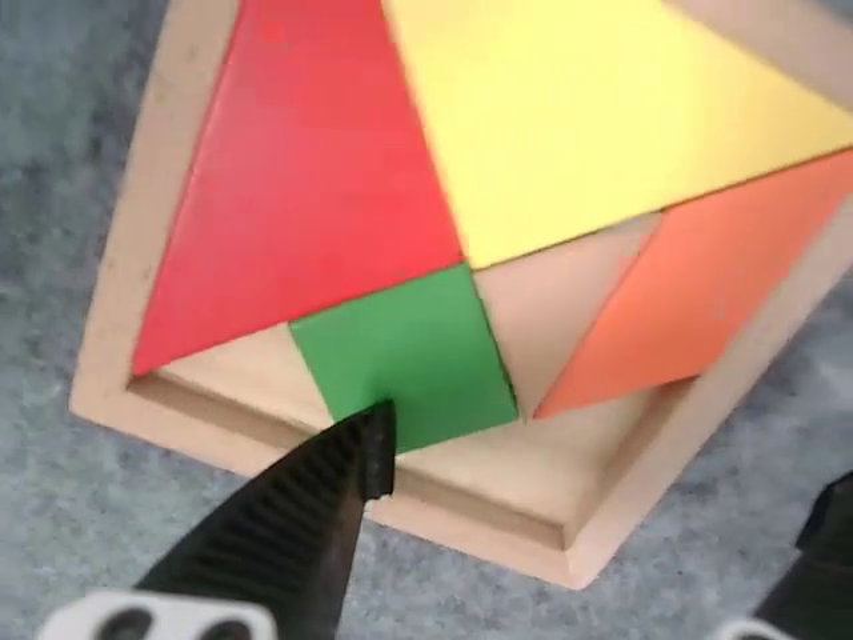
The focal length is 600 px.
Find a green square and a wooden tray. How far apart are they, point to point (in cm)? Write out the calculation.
Green square: at (407, 352), depth ≈ 12.0 cm
Wooden tray: at (121, 387), depth ≈ 12.3 cm
Offset across the image ≈ 5.8 cm
Depth offset = 12.3 - 12.0 = 0.3 cm
Distance = √(offset across the image² + depth offset²) = √(5.8² + 0.3²) = 5.8 cm
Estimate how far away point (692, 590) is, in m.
0.156
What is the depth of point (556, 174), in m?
0.107
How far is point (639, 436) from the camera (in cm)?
13.1
